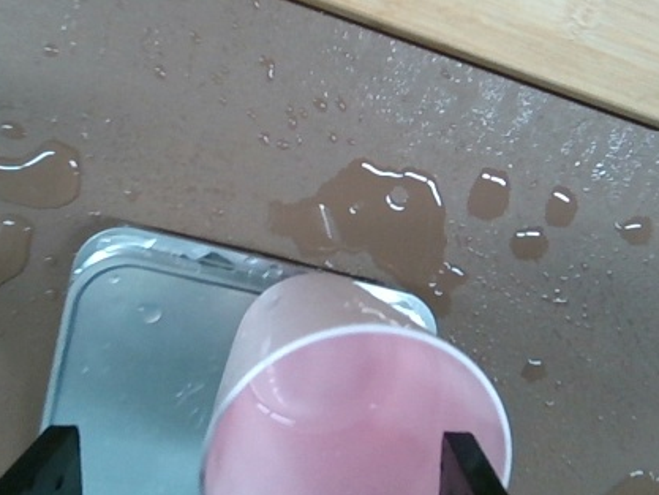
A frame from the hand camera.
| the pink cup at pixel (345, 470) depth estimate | 20.5 centimetres. |
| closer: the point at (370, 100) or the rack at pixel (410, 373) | Rack not visible. |
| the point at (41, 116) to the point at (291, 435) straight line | 15.5 centimetres. |
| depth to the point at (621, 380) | 30.1 centimetres. |
